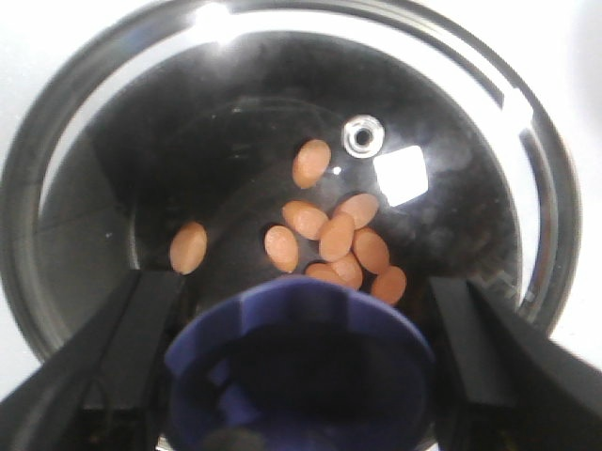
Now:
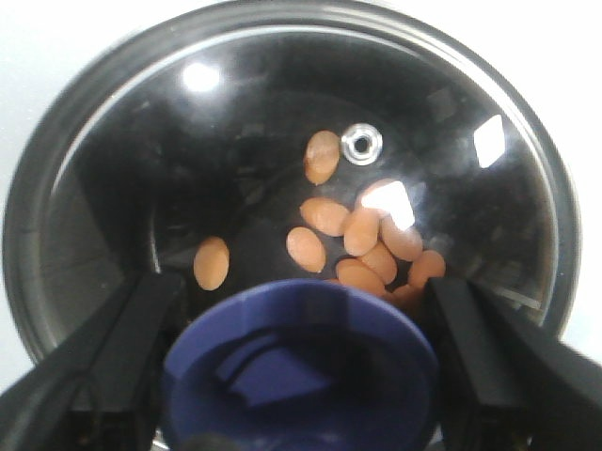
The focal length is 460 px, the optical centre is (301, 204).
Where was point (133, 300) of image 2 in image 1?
on the gripper
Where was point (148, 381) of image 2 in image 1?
on the gripper
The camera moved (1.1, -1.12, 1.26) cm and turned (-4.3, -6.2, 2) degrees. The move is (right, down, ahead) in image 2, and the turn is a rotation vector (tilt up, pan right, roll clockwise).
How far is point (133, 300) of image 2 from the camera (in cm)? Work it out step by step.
Same point in image 1: it moves with the camera, so can't triangulate
Estimated depth ≈ 9.3 cm
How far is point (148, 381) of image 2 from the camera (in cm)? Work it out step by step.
Same point in image 1: it moves with the camera, so can't triangulate
Estimated depth ≈ 8.1 cm
